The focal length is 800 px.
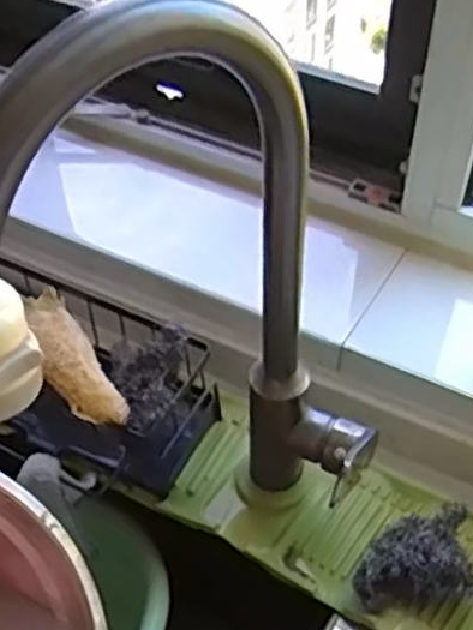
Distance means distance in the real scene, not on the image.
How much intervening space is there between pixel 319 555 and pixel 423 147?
1.102ft

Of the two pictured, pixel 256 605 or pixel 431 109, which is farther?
pixel 256 605

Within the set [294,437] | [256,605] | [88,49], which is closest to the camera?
[88,49]

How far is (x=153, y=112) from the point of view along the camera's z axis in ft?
2.821

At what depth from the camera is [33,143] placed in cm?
31.0

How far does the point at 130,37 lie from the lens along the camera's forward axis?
0.314 metres

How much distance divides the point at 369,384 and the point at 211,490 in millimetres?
155

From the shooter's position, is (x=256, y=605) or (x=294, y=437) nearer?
(x=294, y=437)

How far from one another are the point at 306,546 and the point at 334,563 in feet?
0.083

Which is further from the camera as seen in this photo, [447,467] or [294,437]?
[447,467]

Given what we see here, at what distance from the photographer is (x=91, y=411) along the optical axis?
567 mm

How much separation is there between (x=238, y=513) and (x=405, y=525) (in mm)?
134

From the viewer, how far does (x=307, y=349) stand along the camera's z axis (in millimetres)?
658

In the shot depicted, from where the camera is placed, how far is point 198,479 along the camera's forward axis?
25.21 inches

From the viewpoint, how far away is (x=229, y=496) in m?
0.629

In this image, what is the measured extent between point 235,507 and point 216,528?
0.026 m

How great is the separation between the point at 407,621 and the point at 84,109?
57.2cm

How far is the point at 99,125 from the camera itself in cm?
83.7

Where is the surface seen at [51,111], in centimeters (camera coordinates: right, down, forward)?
(-6.7, -7.2, 30.9)

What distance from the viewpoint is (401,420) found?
644 mm

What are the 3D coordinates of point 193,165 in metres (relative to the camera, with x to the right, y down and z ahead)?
(-0.042, -0.147, 0.845)

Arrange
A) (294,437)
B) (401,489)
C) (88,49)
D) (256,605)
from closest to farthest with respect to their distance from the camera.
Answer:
(88,49) → (294,437) → (401,489) → (256,605)

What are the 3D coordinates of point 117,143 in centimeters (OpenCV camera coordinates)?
(-11.7, -16.6, 84.2)
